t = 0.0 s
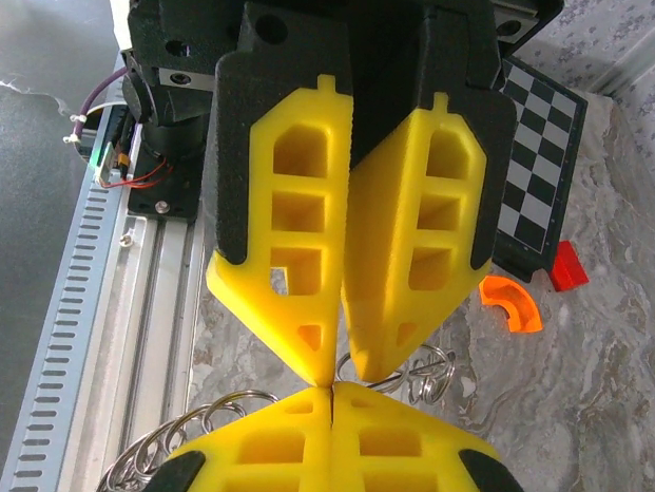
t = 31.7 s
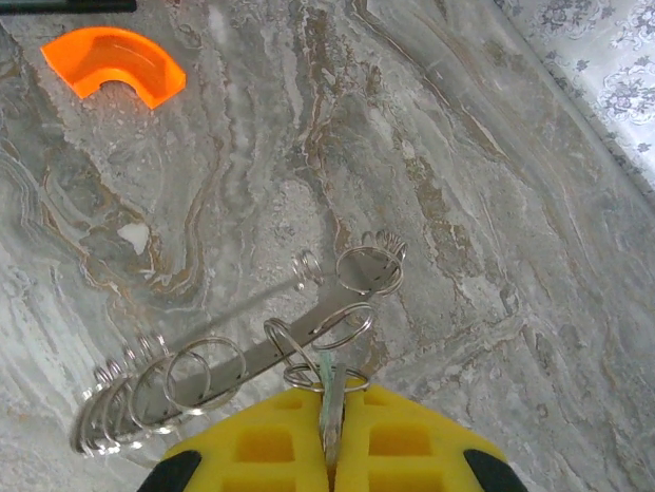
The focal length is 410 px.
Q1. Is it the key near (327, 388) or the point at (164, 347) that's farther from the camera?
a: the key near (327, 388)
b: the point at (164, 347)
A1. b

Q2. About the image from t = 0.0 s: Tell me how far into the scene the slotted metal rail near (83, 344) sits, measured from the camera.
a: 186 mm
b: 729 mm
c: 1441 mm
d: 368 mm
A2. d

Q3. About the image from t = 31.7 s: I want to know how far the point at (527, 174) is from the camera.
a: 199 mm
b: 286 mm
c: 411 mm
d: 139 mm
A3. c

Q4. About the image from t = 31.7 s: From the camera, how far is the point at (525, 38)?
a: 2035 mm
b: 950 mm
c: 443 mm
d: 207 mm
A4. c

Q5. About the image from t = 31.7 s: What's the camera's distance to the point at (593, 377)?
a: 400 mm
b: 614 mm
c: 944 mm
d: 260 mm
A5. a

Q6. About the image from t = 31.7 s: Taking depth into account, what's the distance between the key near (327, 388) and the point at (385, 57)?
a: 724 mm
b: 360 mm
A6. b

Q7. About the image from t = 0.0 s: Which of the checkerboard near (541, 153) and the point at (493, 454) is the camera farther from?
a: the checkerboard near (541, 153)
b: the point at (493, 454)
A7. a

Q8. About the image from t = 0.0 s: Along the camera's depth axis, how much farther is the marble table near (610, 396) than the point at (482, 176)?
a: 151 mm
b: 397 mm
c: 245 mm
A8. b

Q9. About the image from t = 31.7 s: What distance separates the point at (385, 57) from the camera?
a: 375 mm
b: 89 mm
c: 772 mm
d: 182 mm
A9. a

